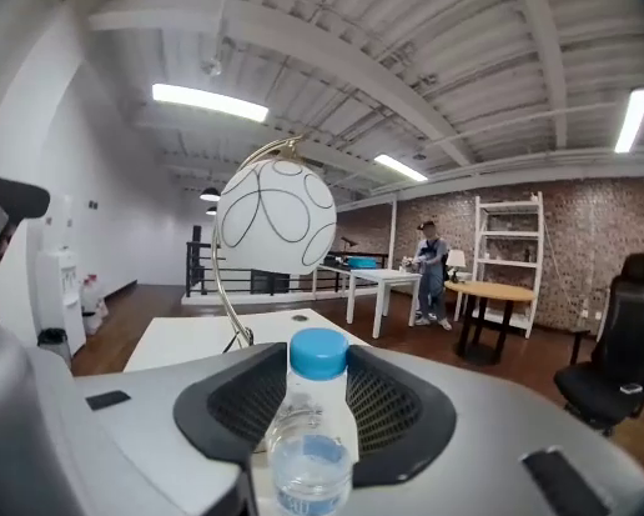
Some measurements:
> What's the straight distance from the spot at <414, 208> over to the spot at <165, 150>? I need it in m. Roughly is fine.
The direct distance between the spot at <414, 208> and the spot at <165, 150> works out to 6.0 m.
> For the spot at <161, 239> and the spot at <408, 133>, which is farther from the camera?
Comparing the spot at <161, 239> with the spot at <408, 133>, the object at greater depth is the spot at <161, 239>.
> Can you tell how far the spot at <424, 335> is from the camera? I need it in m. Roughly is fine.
From the lens, the spot at <424, 335> is about 2.2 m away.
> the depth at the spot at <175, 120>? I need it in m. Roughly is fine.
The z-distance from the camera to the spot at <175, 120> is 1.9 m.
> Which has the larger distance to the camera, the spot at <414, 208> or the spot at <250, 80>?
Of the spot at <414, 208> and the spot at <250, 80>, the more distant from the viewpoint is the spot at <414, 208>.
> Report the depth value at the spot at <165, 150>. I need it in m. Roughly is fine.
The z-distance from the camera to the spot at <165, 150> is 3.1 m.
